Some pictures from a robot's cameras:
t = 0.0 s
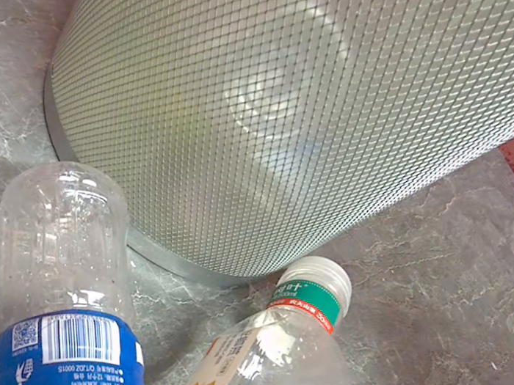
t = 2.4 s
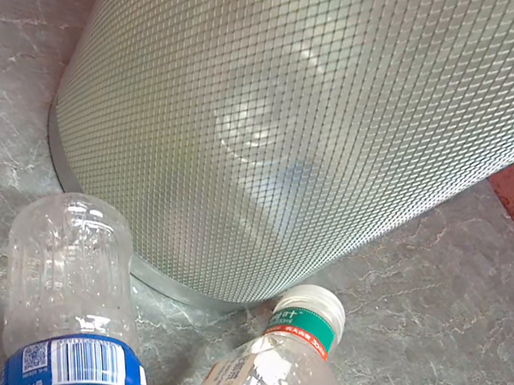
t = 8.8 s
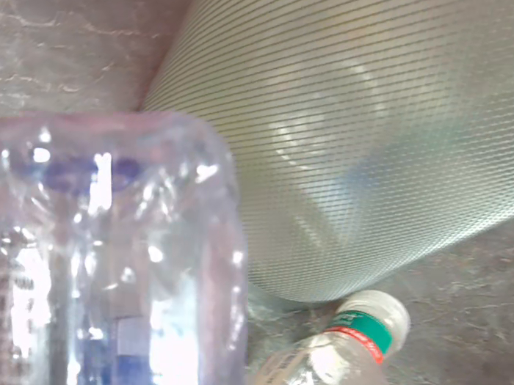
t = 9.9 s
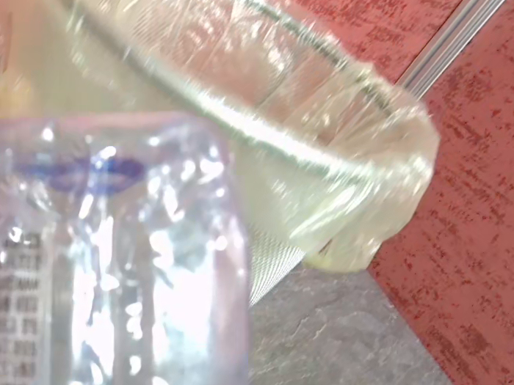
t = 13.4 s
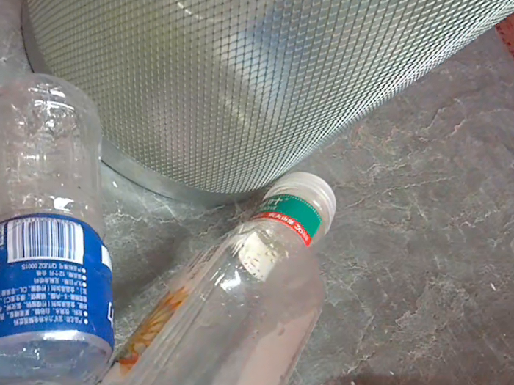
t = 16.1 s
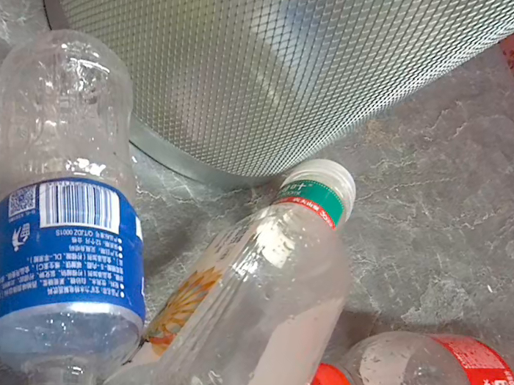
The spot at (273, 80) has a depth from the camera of two hundred sixty-two millimetres.
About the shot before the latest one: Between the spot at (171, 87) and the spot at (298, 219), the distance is ninety-seven millimetres.
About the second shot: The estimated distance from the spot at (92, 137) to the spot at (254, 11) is one hundred twelve millimetres.
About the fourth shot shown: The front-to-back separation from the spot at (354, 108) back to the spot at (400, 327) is three hundred ninety-two millimetres.
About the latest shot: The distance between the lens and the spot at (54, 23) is two hundred seventy-seven millimetres.
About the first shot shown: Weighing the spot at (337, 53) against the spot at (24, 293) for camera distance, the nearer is the spot at (24, 293).
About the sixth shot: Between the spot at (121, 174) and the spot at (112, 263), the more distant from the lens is the spot at (121, 174).
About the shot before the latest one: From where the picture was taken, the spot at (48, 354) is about one hundred sixty-two millimetres away.
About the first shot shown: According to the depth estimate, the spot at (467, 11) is two hundred four millimetres from the camera.
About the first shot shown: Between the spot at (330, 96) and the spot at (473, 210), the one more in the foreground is the spot at (330, 96).
